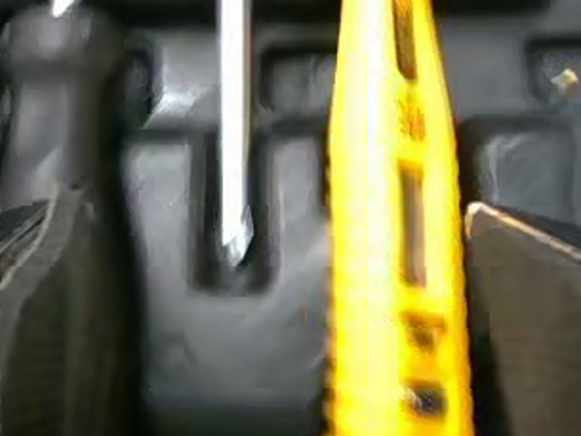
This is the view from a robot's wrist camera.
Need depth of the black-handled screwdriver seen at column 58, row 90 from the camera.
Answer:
About 10.3 centimeters
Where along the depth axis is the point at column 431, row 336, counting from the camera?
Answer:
About 9.7 centimeters
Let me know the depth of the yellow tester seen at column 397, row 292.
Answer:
About 9.3 centimeters
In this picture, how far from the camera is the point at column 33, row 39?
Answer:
About 10.5 centimeters
